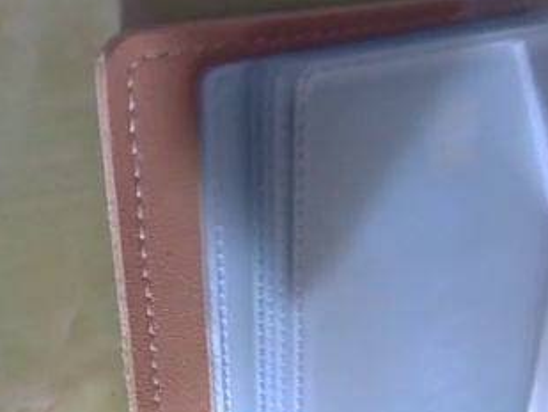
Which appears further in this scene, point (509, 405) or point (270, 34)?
point (509, 405)

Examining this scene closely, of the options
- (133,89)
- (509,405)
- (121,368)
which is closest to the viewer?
(133,89)

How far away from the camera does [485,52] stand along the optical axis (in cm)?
10.0

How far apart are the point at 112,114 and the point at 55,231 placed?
0.061ft

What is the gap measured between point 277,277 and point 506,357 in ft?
0.183

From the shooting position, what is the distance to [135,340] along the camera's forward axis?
0.097 meters

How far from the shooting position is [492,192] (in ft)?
0.367

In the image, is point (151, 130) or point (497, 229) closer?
point (151, 130)

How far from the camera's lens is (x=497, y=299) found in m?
0.123

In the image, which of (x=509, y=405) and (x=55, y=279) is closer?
(x=55, y=279)

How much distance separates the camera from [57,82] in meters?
0.085

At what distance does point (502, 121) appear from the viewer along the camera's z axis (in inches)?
4.21

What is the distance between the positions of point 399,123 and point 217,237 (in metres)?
0.030

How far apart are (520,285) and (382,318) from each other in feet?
0.099

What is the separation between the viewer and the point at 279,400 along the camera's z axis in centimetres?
10.8

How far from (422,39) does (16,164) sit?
0.187 ft

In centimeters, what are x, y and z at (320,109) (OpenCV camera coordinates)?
(0.6, -1.3, 9.1)

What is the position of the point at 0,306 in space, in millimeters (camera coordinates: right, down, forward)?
(-36, 13, 92)

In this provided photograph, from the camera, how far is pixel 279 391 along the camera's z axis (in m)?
0.107

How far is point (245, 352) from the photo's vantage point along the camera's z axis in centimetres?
10.2

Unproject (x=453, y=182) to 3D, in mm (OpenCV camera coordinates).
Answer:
(27, -4, 107)

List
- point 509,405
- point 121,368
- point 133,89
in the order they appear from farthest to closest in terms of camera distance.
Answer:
point 509,405, point 121,368, point 133,89
